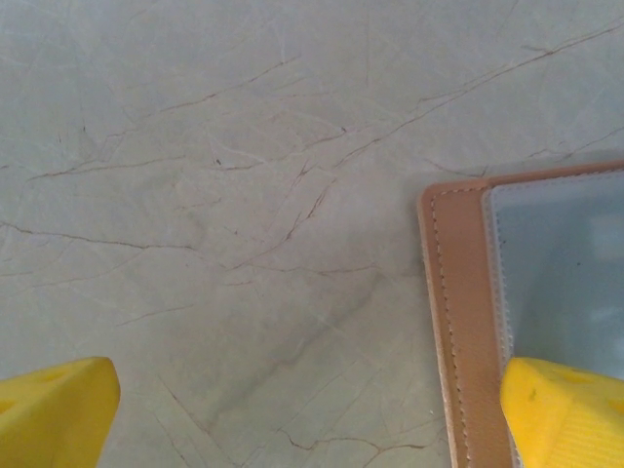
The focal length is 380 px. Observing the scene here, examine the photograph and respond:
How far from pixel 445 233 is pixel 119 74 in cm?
10.6

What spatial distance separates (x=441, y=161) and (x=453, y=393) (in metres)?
0.06

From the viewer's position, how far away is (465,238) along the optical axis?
10.2cm

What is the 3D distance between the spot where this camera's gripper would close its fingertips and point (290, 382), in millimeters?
16

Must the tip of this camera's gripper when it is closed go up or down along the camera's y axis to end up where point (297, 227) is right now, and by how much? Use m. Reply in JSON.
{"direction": "up", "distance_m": 0.037}

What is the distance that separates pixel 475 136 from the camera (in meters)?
0.11

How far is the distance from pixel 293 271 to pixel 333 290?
12 millimetres

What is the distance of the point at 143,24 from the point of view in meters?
0.12

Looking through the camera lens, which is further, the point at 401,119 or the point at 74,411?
the point at 401,119

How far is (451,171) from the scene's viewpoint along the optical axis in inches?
4.19

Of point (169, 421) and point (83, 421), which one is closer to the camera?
point (83, 421)

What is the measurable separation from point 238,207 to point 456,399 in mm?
80

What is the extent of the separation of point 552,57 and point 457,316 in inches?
3.04

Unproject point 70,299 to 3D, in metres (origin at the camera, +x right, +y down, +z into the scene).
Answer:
(-0.070, 0.019, 0.112)

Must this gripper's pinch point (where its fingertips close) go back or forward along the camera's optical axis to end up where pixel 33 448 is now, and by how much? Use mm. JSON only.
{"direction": "back", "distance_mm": 27}

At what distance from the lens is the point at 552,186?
10.1 centimetres

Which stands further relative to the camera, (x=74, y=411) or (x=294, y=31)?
(x=294, y=31)

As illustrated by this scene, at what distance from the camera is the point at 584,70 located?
0.345 ft

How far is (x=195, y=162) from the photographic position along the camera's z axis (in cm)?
11.2

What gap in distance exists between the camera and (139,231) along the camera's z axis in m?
0.11

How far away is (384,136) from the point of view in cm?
10.8

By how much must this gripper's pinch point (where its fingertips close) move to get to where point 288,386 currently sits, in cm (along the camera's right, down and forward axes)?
(-0.6, 0.7, 1.4)

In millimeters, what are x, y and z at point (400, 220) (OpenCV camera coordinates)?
(26, -4, 107)

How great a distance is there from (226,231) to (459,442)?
86mm

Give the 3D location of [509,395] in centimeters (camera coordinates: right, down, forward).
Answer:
(4.9, 3.8, 9.1)
